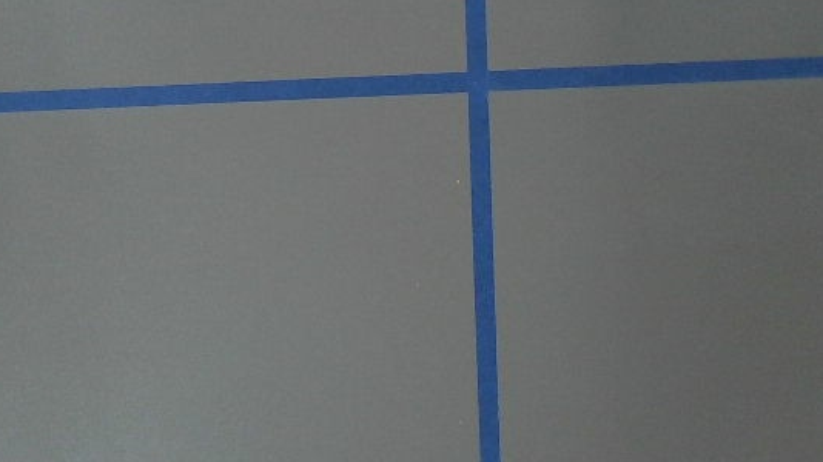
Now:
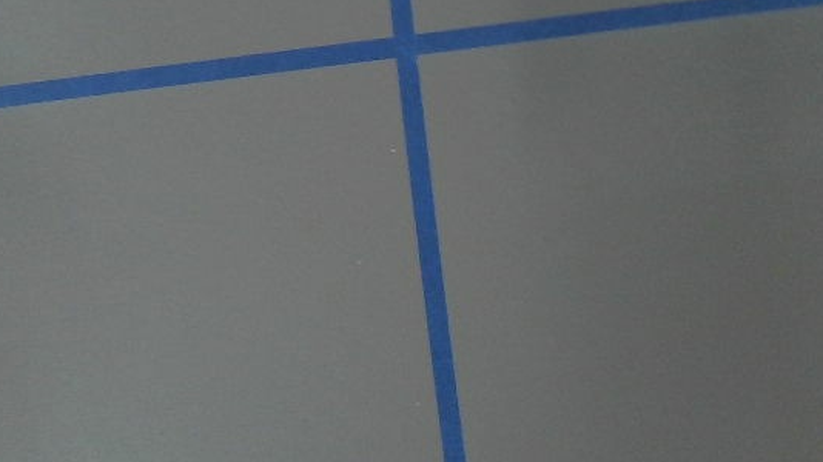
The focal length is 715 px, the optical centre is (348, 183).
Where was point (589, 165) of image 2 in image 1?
[647, 210]
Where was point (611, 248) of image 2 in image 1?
[660, 292]
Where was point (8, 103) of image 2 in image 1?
[97, 109]
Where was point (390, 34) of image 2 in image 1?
[464, 69]
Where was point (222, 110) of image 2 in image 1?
[297, 130]
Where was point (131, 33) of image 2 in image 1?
[216, 50]
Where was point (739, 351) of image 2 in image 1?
[775, 401]
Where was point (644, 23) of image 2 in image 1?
[716, 76]
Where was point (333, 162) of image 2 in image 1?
[399, 188]
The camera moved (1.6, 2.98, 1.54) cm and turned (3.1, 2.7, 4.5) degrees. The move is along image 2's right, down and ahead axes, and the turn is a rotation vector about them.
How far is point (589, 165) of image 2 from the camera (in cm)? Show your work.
Same point in image 1: (647, 210)
Lens distortion: small
Without the rotation = (647, 210) rotated by (-3.1, -2.7, -4.5) degrees = (612, 226)
Disparity in y = 226 - 165 = 61 px
Pixels from centre = 226 - 183 = 43 px
Depth = (focal length * move down - pixels from centre * move ahead) / disparity = (715 * 2.98 - 43 * 1.54) / 61 = (2130.7 - 66.22) / 61 = 2064.48 / 61 = 33.8 cm
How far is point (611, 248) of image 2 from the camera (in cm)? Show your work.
Same point in image 1: (660, 292)
Lens distortion: small
Without the rotation = (660, 292) rotated by (-3.1, -2.7, -4.5) degrees = (632, 306)
Disparity in y = 306 - 248 = 58 px
Pixels from centre = 306 - 183 = 123 px
Depth = (focal length * move down - pixels from centre * move ahead) / disparity = (715 * 2.98 - 123 * 1.54) / 58 = (2130.7 - 189.42) / 58 = 1941.28 / 58 = 33.5 cm
